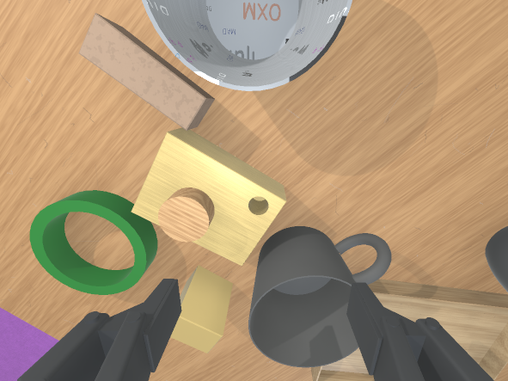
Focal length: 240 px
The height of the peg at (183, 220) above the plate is 19 mm.
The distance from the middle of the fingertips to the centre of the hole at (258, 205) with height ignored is 17 mm.
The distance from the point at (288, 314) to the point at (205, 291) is 82 mm.
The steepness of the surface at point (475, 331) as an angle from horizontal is 0 degrees.
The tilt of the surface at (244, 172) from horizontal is 89 degrees.
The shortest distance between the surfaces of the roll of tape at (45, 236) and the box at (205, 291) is 39 mm.
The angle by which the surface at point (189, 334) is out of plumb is 90 degrees.
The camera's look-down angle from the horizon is 70 degrees.
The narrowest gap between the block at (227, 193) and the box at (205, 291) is 48 mm.
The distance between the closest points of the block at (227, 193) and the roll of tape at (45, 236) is 21 mm.
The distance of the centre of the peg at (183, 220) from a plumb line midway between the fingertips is 57 mm.
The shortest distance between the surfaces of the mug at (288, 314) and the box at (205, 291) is 29 mm.
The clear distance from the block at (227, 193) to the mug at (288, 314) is 14 mm.
